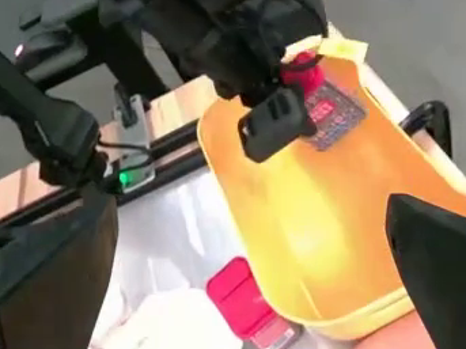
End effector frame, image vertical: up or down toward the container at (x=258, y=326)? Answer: Down, in the camera frame.
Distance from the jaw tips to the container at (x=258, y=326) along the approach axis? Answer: Looks like 7.8 inches.
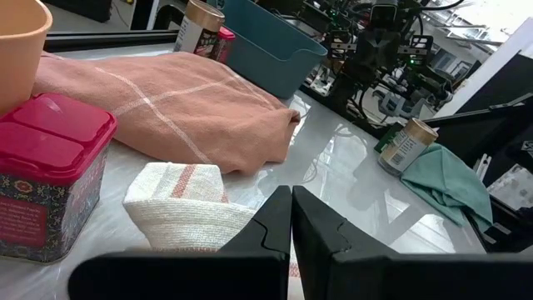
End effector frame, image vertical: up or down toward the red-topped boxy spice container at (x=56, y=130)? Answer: Up, in the camera frame.
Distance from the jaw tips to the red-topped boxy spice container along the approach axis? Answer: Looks like 1.6 inches.
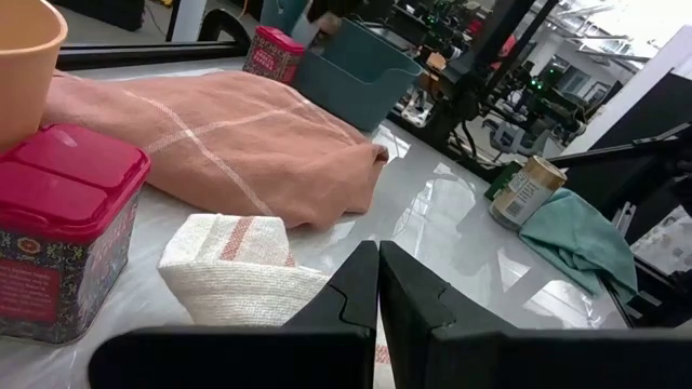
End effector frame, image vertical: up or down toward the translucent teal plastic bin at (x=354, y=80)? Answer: Up, in the camera frame.
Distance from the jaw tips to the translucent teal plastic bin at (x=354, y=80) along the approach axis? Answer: Looks like 15.5 inches.
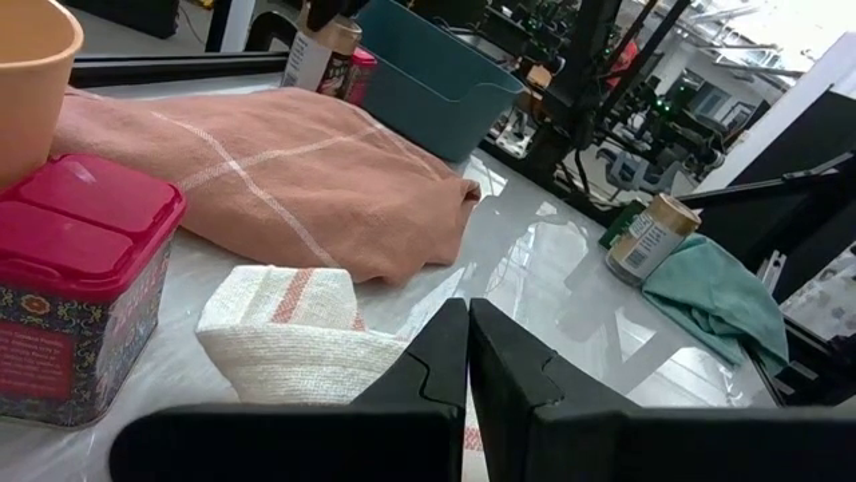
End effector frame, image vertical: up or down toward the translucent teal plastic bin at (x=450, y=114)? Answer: Up, in the camera frame.
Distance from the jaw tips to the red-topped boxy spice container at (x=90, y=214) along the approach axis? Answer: Looks like 1.6 inches.
